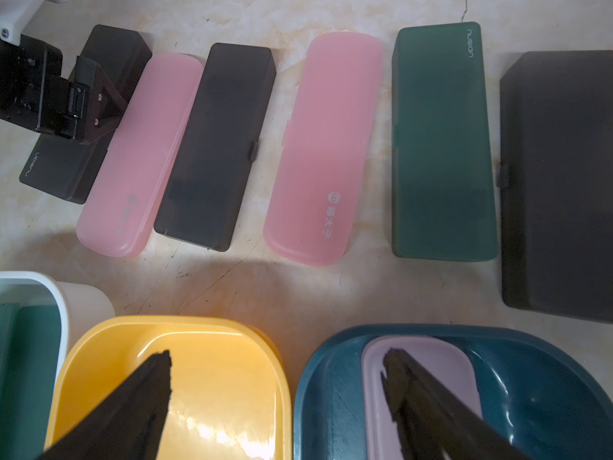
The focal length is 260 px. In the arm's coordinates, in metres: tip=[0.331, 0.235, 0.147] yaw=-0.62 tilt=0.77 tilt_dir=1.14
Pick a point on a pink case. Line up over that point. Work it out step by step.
Pink case: at (316, 189)
Going straight down, the gripper lands at: (308, 337)
Error right in the picture ≈ 0.013 m
Error up in the picture ≈ 0.120 m
Picture right, in the arm's axes = (cos(yaw), sin(yaw)) = (cos(-0.62), sin(-0.62)) = (0.814, -0.581)
Picture up, in the arm's axes = (-sin(yaw), cos(yaw)) = (0.581, 0.814)
Move = error right * picture right + error up * picture up = 0.013 * (0.814, -0.581) + 0.120 * (0.581, 0.814) = (0.080, 0.090) m
New position = tip + move = (0.331, 0.235) + (0.080, 0.090) = (0.411, 0.325) m
Length of the move = sqrt(0.080^2 + 0.090^2) = 0.120 m
Already lined up (within 0.02 m)? 0.120 >= 0.02, so no
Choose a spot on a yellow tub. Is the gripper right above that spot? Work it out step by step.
Yellow tub: at (230, 416)
Going straight down, the gripper lands at: (308, 337)
Error right in the picture ≈ -0.068 m
Error up in the picture ≈ -0.060 m
Picture right, in the arm's axes = (cos(yaw), sin(yaw)) = (cos(-0.62), sin(-0.62)) = (0.814, -0.581)
Picture up, in the arm's axes = (-sin(yaw), cos(yaw)) = (0.581, 0.814)
Move = error right * picture right + error up * picture up = -0.068 * (0.814, -0.581) + (-0.060) * (0.581, 0.814) = (-0.090, -0.009) m
New position = tip + move = (0.331, 0.235) + (-0.090, -0.009) = (0.241, 0.226) m
Length of the move = sqrt((-0.090)^2 + (-0.009)^2) = 0.090 m
Lined up (within 0.02 m)? 0.090 >= 0.02, so no
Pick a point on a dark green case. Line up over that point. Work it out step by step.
Dark green case: at (444, 217)
Going straight down, the gripper lands at: (308, 337)
Error right in the picture ≈ 0.113 m
Error up in the picture ≈ 0.088 m
Picture right, in the arm's axes = (cos(yaw), sin(yaw)) = (cos(-0.62), sin(-0.62)) = (0.814, -0.581)
Picture up, in the arm's axes = (-sin(yaw), cos(yaw)) = (0.581, 0.814)
Move = error right * picture right + error up * picture up = 0.113 * (0.814, -0.581) + 0.088 * (0.581, 0.814) = (0.143, 0.006) m
New position = tip + move = (0.331, 0.235) + (0.143, 0.006) = (0.474, 0.241) m
Length of the move = sqrt(0.143^2 + 0.006^2) = 0.143 m
Already lined up (within 0.02 m)? 0.143 >= 0.02, so no
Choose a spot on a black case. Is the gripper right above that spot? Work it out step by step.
Black case: at (569, 214)
Going straight down, the gripper lands at: (308, 337)
Error right in the picture ≈ 0.196 m
Error up in the picture ≈ 0.085 m
Picture right, in the arm's axes = (cos(yaw), sin(yaw)) = (cos(-0.62), sin(-0.62)) = (0.814, -0.581)
Picture up, in the arm's axes = (-sin(yaw), cos(yaw)) = (0.581, 0.814)
Move = error right * picture right + error up * picture up = 0.196 * (0.814, -0.581) + 0.085 * (0.581, 0.814) = (0.209, -0.045) m
New position = tip + move = (0.331, 0.235) + (0.209, -0.045) = (0.540, 0.190) m
Length of the move = sqrt(0.209^2 + (-0.045)^2) = 0.214 m
Lined up (within 0.02 m)? 0.214 >= 0.02, so no
